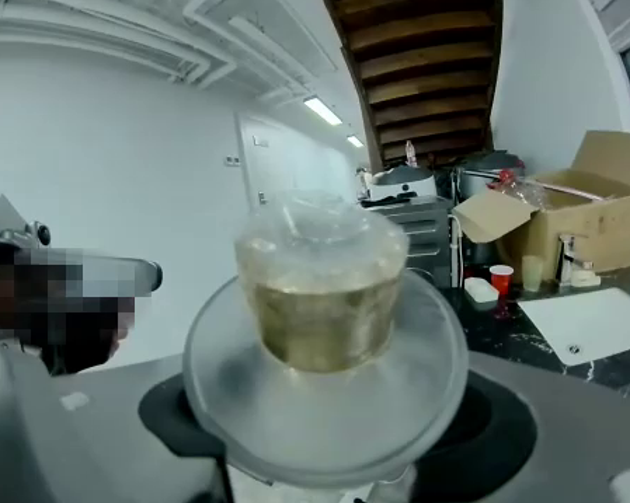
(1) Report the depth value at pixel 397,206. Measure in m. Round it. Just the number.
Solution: 0.79
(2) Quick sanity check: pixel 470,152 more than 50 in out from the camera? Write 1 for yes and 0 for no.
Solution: 1
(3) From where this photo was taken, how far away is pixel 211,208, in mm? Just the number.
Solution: 1824
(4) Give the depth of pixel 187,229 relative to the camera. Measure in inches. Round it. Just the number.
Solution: 63
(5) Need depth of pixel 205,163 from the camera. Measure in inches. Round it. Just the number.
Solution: 69
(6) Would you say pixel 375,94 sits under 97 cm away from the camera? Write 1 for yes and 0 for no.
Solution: 0
